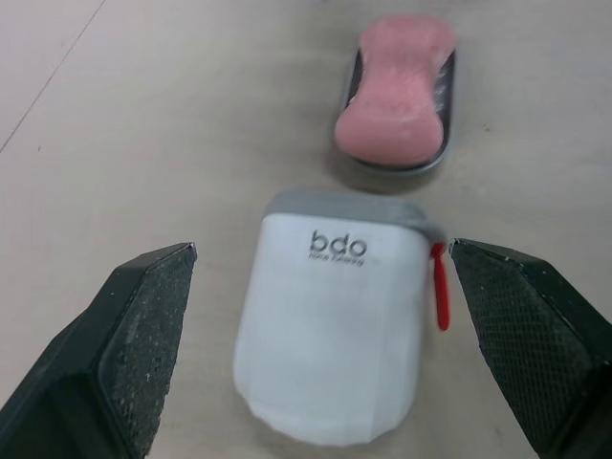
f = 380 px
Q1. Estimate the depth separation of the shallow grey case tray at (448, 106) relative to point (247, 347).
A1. 5.9 centimeters

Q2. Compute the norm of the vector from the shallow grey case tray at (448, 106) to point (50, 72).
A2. 28.2 centimeters

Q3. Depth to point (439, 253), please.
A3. 13.9 centimeters

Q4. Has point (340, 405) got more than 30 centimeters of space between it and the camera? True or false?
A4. false

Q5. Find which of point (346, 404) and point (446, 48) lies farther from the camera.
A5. point (446, 48)

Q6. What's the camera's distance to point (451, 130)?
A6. 18.0 centimeters

